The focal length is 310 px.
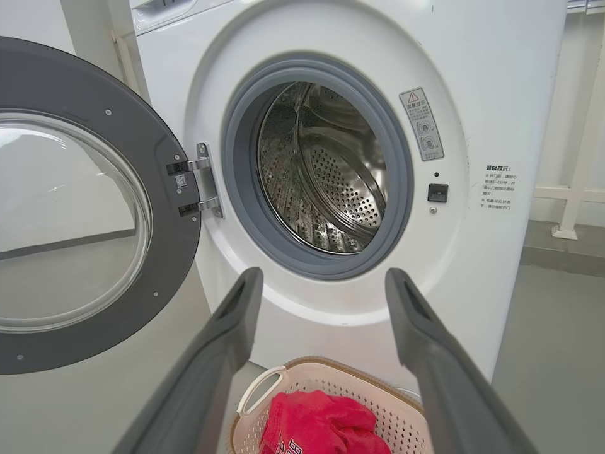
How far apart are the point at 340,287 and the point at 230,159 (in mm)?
298

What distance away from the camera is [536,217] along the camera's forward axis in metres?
1.17

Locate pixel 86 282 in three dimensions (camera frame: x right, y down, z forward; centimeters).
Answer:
(-34.6, 8.9, 49.5)

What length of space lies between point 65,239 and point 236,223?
0.893ft

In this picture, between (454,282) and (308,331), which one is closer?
(454,282)

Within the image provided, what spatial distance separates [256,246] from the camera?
611mm

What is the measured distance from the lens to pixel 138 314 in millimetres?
556

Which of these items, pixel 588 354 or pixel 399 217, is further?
pixel 588 354

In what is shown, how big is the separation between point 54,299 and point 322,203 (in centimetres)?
66.0

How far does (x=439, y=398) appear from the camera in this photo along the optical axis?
0.202 feet

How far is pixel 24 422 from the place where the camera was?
2.270 ft

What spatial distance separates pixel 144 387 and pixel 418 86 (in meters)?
0.87

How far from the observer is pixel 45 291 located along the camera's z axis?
0.46 metres

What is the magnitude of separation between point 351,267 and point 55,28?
161.8 centimetres

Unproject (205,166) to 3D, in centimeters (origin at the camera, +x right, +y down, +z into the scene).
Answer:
(-18.2, -11.1, 59.2)

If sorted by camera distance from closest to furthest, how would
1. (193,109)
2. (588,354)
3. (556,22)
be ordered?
(556,22) < (193,109) < (588,354)

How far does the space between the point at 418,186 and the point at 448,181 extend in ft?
0.12

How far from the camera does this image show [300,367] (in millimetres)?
584

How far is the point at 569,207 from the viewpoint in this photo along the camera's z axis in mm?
1036

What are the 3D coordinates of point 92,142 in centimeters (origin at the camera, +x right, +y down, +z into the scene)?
(-30.6, -12.3, 46.5)

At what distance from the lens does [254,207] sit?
2.028 ft

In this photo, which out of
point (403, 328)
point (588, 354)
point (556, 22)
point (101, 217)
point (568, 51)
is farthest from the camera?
point (568, 51)

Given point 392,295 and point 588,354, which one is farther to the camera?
point 588,354
